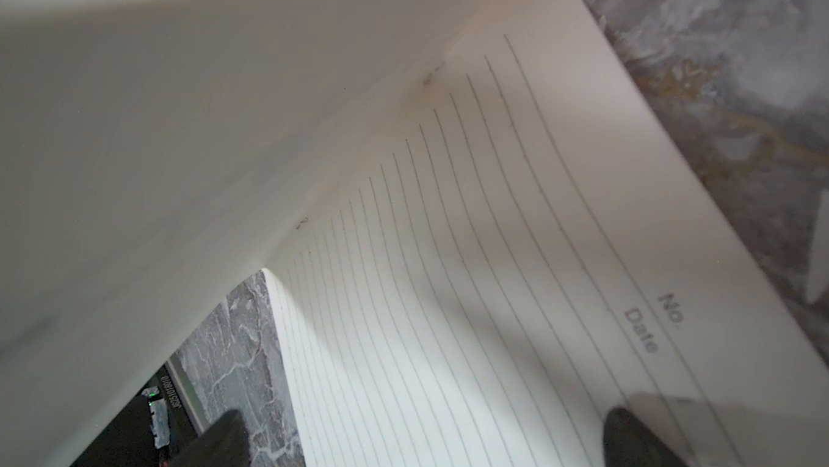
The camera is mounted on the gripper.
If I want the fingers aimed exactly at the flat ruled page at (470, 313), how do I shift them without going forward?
0.012 m right, 0.001 m up.
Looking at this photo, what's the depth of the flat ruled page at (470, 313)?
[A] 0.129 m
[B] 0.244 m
A
